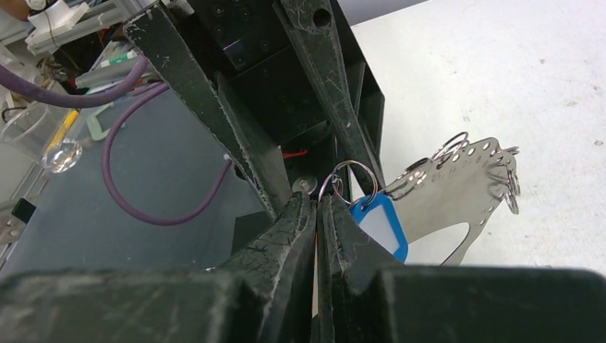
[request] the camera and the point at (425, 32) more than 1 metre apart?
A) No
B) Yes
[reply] A)
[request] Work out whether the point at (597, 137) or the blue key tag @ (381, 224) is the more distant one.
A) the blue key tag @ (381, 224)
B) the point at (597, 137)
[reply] B)
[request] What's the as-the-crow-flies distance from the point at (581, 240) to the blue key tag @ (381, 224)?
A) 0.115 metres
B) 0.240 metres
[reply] B)
